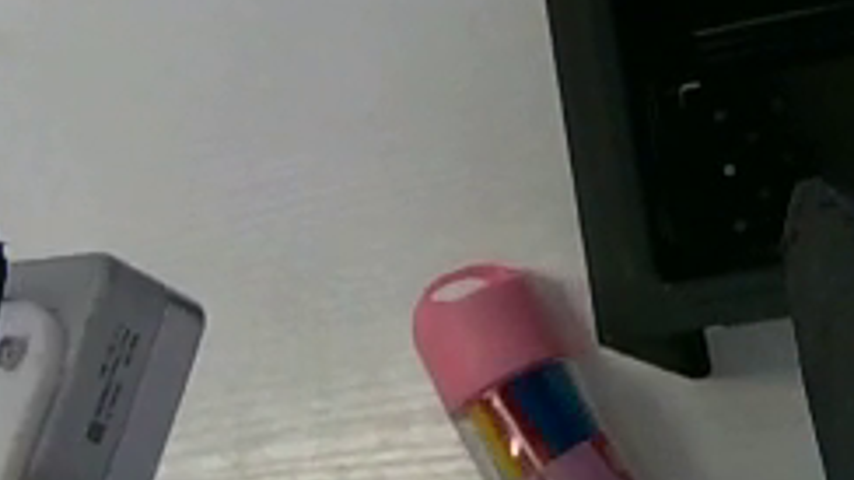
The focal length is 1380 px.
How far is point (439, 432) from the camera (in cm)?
44.6
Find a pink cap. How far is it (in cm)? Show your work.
Pixel: (484, 327)
Edge pixels: (421, 358), (540, 298)
Apparent span = √((540 − 421)² + (358 − 298)²) = 133 px
Actual span ≈ 4.1 cm
Depth = focal length × actual span / apparent span = 1380 × 4.1 / 133 = 42.5 cm
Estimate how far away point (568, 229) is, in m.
0.451
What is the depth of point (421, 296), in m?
0.459
